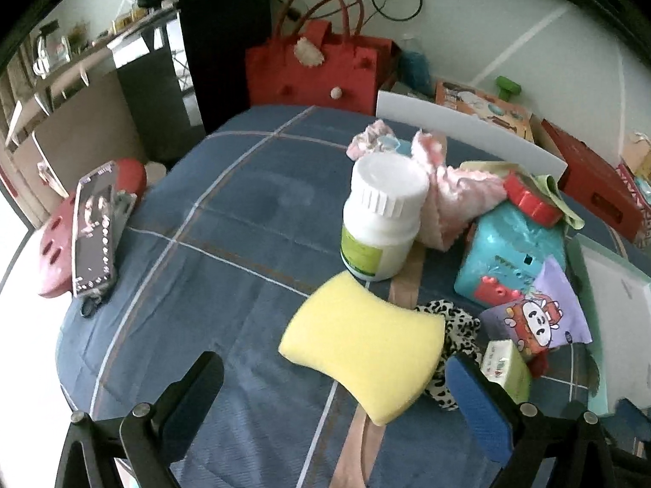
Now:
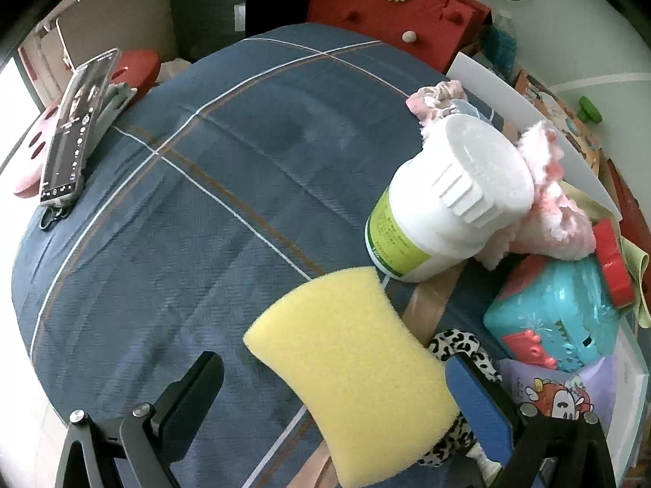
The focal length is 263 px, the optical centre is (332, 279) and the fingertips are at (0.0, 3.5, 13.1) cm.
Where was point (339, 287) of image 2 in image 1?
[330, 292]
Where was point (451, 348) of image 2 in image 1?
[431, 311]
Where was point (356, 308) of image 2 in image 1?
[347, 301]
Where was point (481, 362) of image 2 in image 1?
[458, 315]
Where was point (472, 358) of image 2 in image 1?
[451, 315]
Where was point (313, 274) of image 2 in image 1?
[314, 294]
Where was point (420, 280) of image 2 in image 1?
[391, 275]
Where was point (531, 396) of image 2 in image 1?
[511, 324]
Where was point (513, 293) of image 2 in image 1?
[465, 259]
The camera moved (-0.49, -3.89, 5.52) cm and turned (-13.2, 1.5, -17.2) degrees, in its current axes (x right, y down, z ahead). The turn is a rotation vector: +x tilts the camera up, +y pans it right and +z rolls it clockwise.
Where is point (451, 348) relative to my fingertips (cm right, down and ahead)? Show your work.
Match in image 1: (431, 311)
Lens distortion: noticeable, but triangulation still works here
Without the rotation = (431, 311) rotated by (13.2, -1.5, 17.2) degrees = (417, 277)
Disparity in y = 277 - 348 = -71 px
Pixels from centre = 277 - 279 = -2 px
Depth = (focal length * move down - pixels from centre * move ahead) / disparity = (263 * (-3.89) - (-2) * 5.52) / (-71) = (-1023.07 - (-11.04)) / (-71) = -1012.03 / (-71) = 14.3 cm
Right of the camera: about 7.2 cm
Down from the camera: about 4.1 cm
From the fingertips = (right, down, depth) - fingertips = (7.2, 4.1, 14.3) - (0.0, 3.5, 13.1) = (7.2, 0.6, 1.2) cm
Would closing now pinch that exact spot? no
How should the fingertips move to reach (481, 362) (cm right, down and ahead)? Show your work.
Match in image 1: (458, 315)
Lens distortion: too large to triangulate
Estimated depth: about 13.3 cm
Right of the camera: about 8.9 cm
Down from the camera: about 5.0 cm
From the fingertips = (right, down, depth) - fingertips = (8.9, 5.0, 13.3) - (0.0, 3.5, 13.1) = (8.9, 1.5, 0.2) cm
Would closing now pinch that exact spot? no
